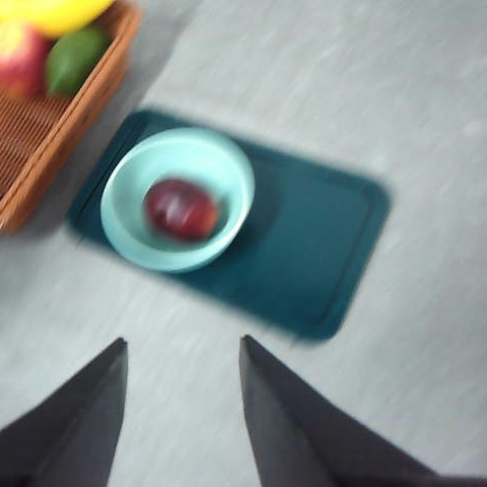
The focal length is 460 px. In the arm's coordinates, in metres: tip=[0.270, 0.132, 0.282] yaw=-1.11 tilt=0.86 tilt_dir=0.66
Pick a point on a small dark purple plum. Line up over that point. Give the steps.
Small dark purple plum: at (181, 208)
Spot straight below the gripper: (257, 431)
Offset right in the image ≈ -0.045 m
Offset up in the image ≈ 0.162 m
Image right, in the arm's axes = (cos(yaw), sin(yaw)) = (cos(-1.11), sin(-1.11)) = (0.445, -0.896)
Image up, in the arm's axes = (-sin(yaw), cos(yaw)) = (0.896, 0.445)
Move = offset right × image right + offset up × image up = -0.045 × (0.445, -0.896) + 0.162 × (0.896, 0.445) = (0.125, 0.112) m
Target = tip + move = (0.270, 0.132) + (0.125, 0.112) = (0.395, 0.244) m
Distance to move = √(0.125² + 0.112²) = 0.168 m
Lined up before the move (within 0.02 m)? 0.168 ≥ 0.02, so no
